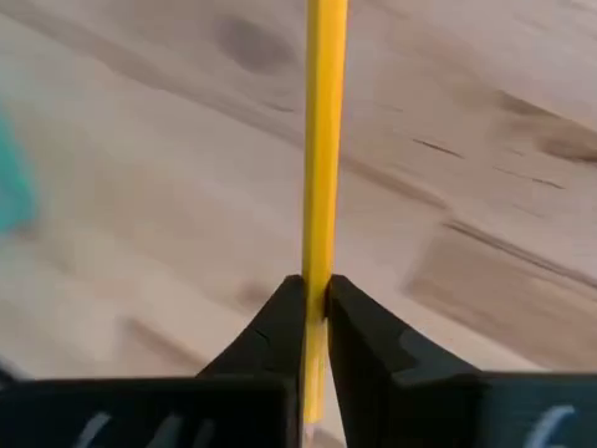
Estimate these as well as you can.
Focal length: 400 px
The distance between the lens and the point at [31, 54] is 19.3cm.
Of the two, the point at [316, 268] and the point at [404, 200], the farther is the point at [404, 200].
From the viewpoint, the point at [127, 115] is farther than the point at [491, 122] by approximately 3.7cm.
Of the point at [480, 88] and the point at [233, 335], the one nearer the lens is the point at [480, 88].
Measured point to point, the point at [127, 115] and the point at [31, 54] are 6.1cm apart.
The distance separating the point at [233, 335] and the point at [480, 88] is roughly 15.8cm.
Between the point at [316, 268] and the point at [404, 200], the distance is 8.2cm.
